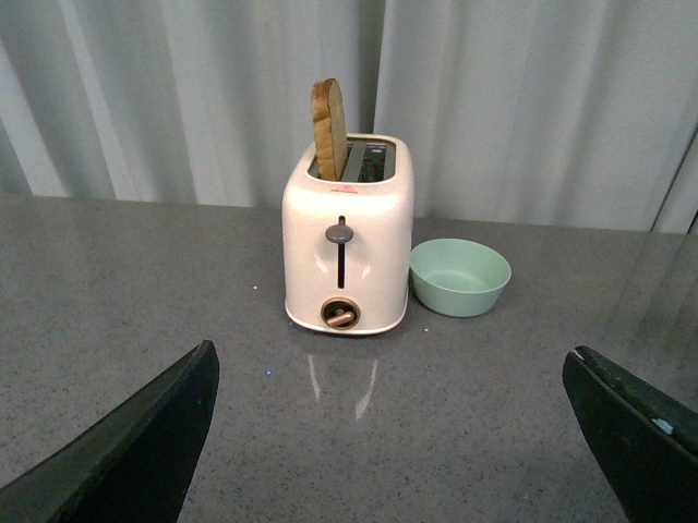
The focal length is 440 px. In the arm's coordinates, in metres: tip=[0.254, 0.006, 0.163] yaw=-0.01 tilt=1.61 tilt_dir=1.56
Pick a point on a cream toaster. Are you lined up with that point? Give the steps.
Cream toaster: at (347, 245)
Where the gripper would land if lowered straight down: below the picture
Offset right in the picture ≈ -0.007 m
Offset up in the picture ≈ 0.277 m
Picture right, in the arm's axes = (cos(yaw), sin(yaw)) = (cos(-0.01), sin(-0.01)) = (1.000, -0.010)
Picture up, in the arm's axes = (-sin(yaw), cos(yaw)) = (0.010, 1.000)
Move = offset right × picture right + offset up × picture up = -0.007 × (1.000, -0.010) + 0.277 × (0.010, 1.000) = (-0.004, 0.277) m
Target = tip + move = (0.254, 0.006) + (-0.004, 0.277) = (0.250, 0.283) m
Length of the move = √((-0.004)² + 0.277²) = 0.277 m
Lined up (within 0.02 m)? 0.277 ≥ 0.02, so no
